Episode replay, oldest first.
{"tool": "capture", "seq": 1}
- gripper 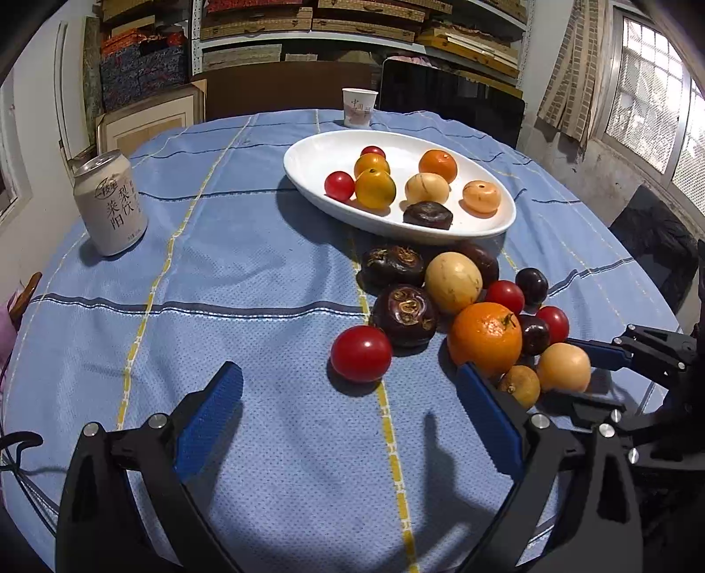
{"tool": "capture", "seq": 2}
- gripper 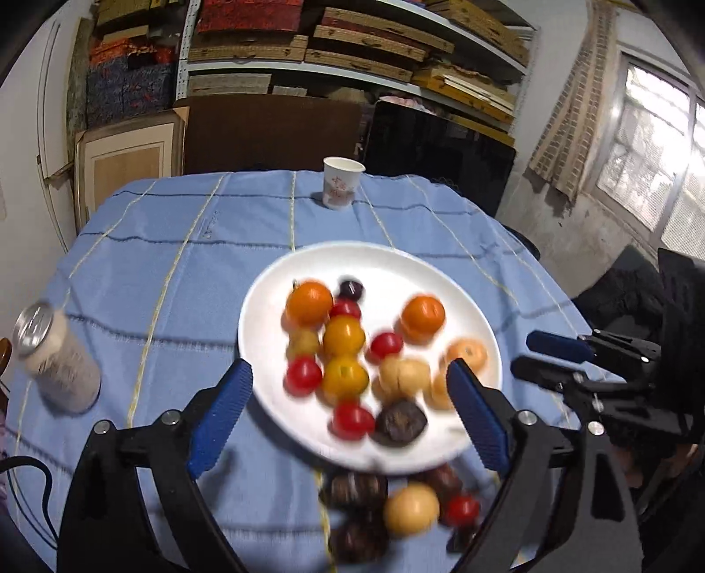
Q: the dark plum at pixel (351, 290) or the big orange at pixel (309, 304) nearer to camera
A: the big orange
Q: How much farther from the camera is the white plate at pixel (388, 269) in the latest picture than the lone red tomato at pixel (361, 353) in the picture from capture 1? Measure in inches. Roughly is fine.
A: 8 in
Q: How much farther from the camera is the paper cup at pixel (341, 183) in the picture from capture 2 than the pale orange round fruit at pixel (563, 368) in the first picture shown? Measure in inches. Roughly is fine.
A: 13 in
